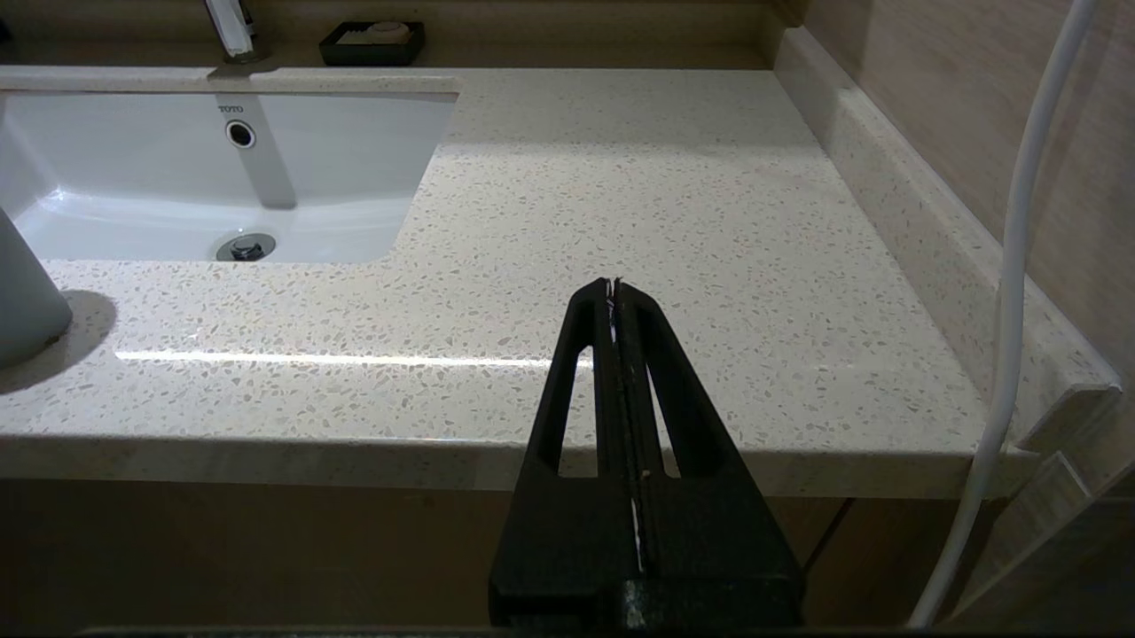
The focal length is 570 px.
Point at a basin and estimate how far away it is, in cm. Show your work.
Pixel: (177, 151)
Edges: (227, 95), (227, 239)
Size in pixels = 239 - 95 = 144 px
Physical size: about 13.5 cm
Depth = focal length * physical size / size in pixels = 570 * 13.5 / 144 = 53.4 cm
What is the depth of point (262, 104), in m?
0.52
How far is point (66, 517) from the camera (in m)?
0.30
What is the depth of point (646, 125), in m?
0.43
